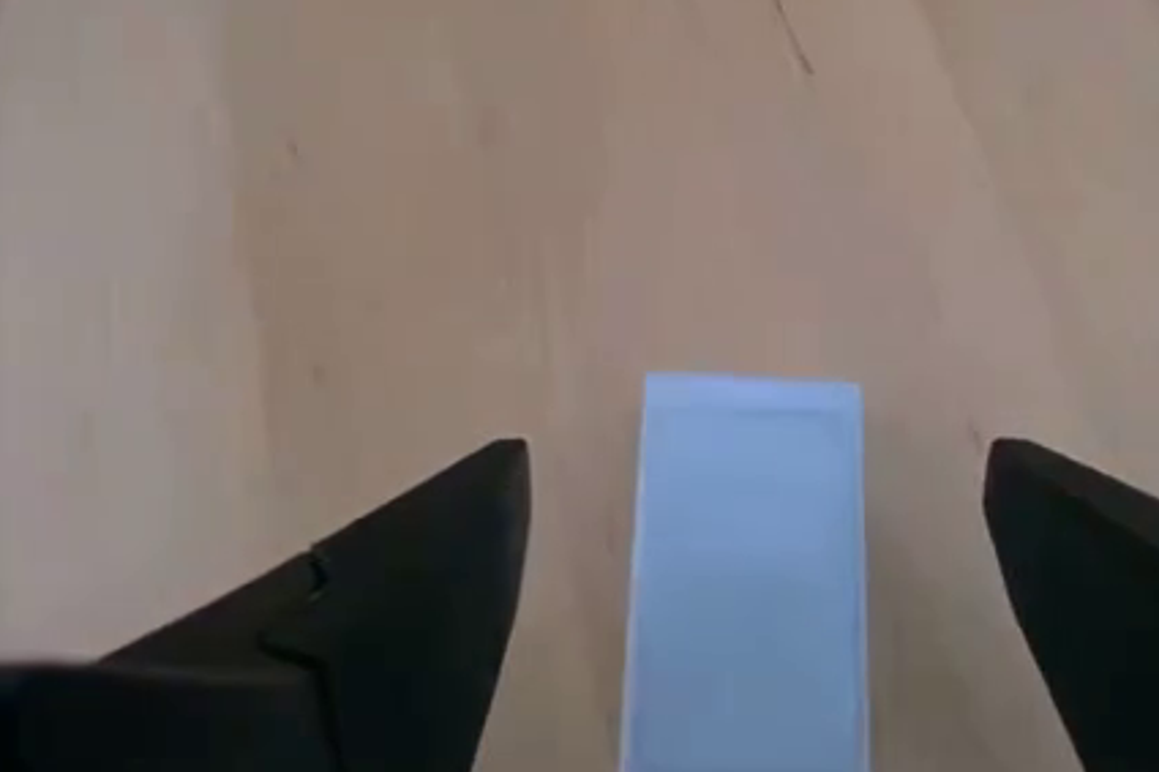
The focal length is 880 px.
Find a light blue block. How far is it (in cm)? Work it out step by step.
Pixel: (748, 726)
Endpoints: (631, 597), (863, 597)
Apparent span = 863 - 631 = 232 px
Real span ≈ 3.3 cm
Distance from the camera = focal length * real span / apparent span = 880 * 3.3 / 232 = 12.5 cm
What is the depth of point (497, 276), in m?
0.161
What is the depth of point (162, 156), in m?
0.172
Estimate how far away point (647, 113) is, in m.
0.172
